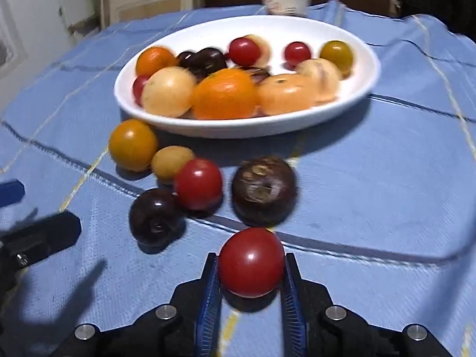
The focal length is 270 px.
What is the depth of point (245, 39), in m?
0.210
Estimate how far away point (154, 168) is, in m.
0.166
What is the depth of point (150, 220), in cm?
13.2
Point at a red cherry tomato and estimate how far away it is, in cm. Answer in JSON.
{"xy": [251, 261], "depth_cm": 10.4}
